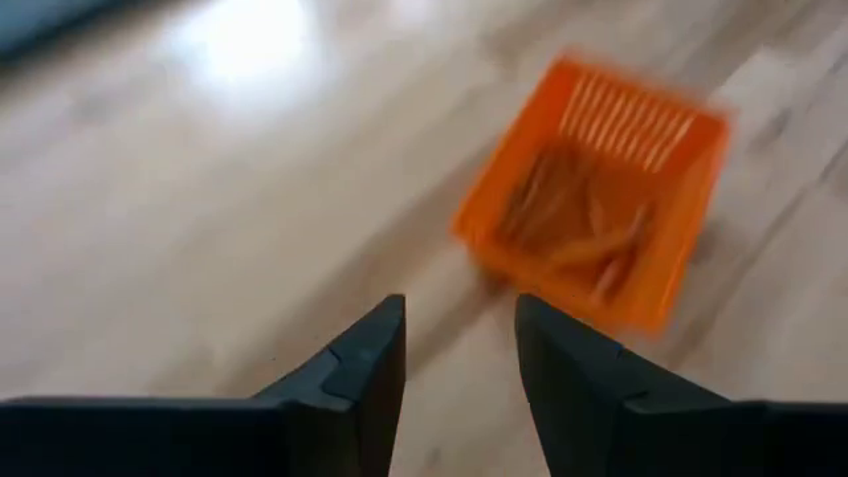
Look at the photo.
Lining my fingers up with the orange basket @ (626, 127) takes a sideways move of 5 inches right.
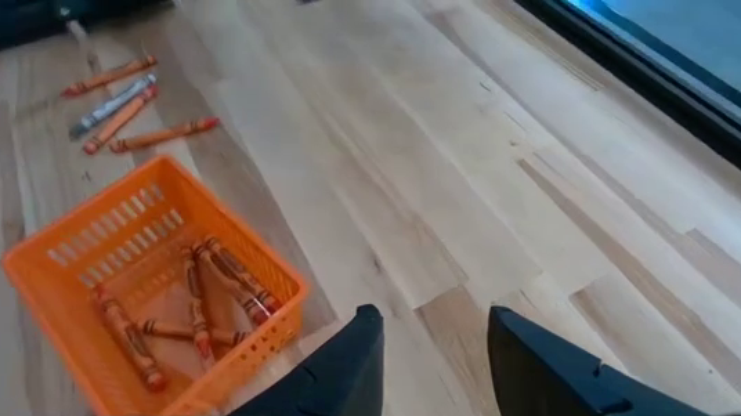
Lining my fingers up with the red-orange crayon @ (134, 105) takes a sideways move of 10 inches left.
